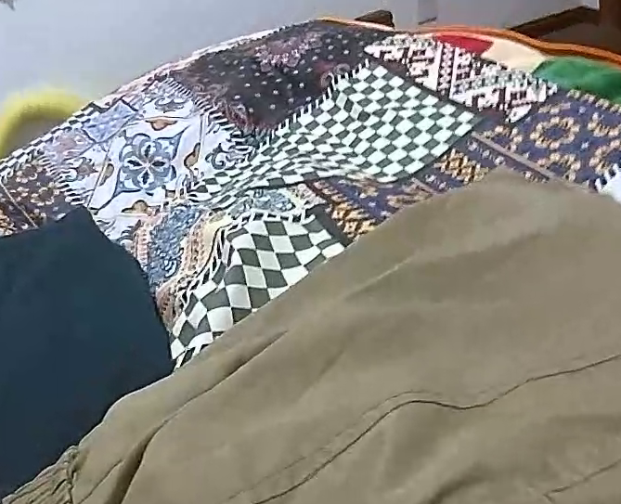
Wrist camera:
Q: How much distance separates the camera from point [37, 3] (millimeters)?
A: 1239 mm or so.
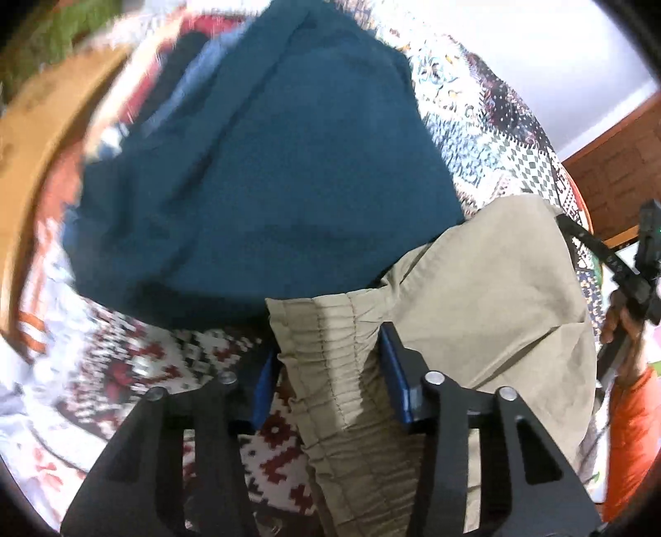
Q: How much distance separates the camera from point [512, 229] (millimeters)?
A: 153 mm or so.
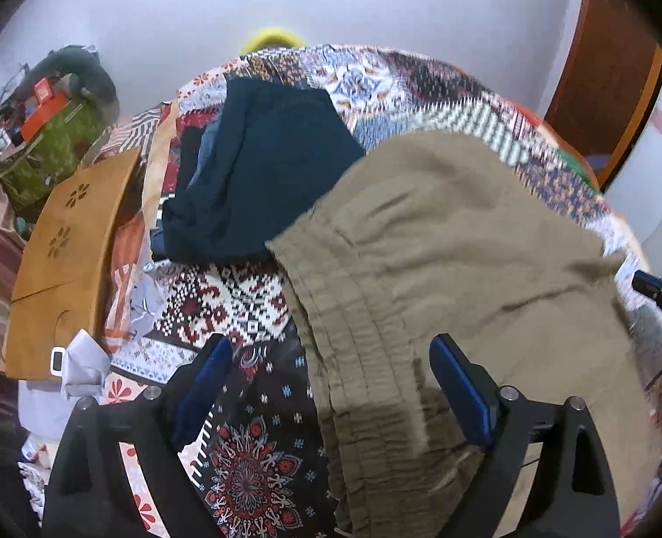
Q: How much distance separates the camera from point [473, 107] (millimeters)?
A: 442 mm or so.
